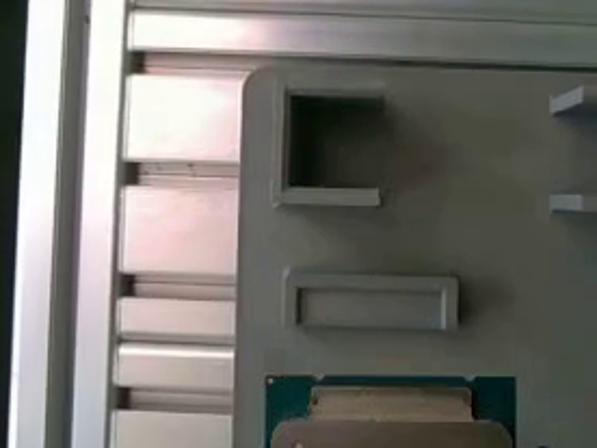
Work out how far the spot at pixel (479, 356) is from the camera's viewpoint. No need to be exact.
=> 0.30 meters
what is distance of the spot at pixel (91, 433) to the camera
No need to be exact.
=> 0.31 meters
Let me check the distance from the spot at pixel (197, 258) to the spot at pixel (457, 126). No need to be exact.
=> 0.10 meters
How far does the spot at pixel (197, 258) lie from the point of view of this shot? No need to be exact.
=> 0.31 meters
